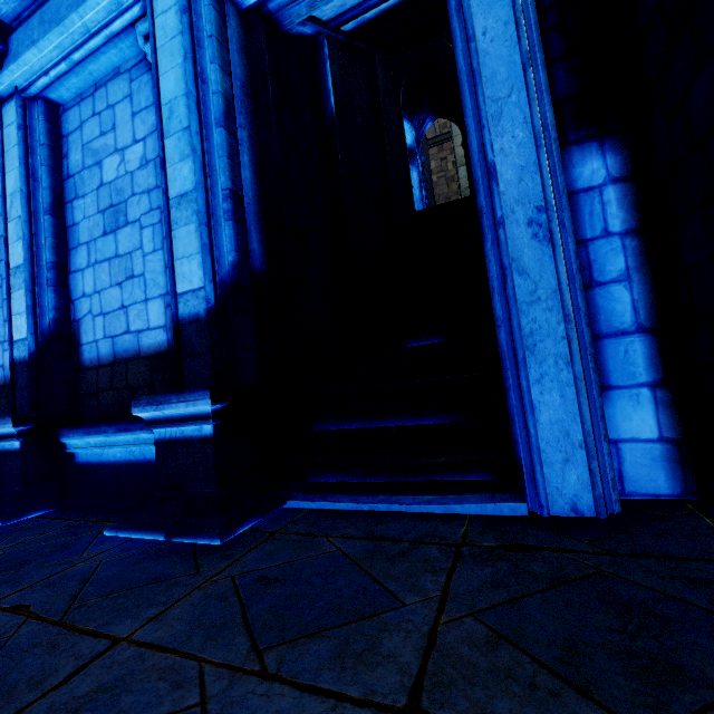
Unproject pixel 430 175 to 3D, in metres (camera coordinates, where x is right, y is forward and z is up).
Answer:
(3.73, 18.23, 9.26)

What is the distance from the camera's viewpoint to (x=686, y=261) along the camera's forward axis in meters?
2.39

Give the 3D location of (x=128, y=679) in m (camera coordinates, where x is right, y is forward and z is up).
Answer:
(-0.93, 1.45, -1.32)

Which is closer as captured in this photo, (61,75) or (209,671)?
(209,671)

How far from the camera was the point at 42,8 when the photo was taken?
4395mm

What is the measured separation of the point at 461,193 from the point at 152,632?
19.6 m

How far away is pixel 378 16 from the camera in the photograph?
22.5ft

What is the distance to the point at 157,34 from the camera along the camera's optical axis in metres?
3.81

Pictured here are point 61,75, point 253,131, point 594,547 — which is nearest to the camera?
point 594,547

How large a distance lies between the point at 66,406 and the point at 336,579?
464cm

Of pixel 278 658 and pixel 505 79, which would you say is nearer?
pixel 278 658

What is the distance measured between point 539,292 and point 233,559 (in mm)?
2847

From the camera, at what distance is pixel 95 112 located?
4809 millimetres

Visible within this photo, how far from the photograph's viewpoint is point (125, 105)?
457 cm

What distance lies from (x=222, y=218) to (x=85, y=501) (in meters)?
3.67

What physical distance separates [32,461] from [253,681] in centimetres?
468

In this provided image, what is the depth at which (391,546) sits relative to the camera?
2354 mm

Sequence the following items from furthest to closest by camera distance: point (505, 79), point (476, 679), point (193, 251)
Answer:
point (193, 251)
point (505, 79)
point (476, 679)

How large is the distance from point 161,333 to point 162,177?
1.68m

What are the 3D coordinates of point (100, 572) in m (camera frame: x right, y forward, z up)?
(-1.77, 2.47, -1.49)

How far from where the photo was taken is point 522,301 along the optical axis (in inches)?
104

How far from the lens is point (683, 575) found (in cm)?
170

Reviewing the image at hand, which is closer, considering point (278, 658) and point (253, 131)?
point (278, 658)
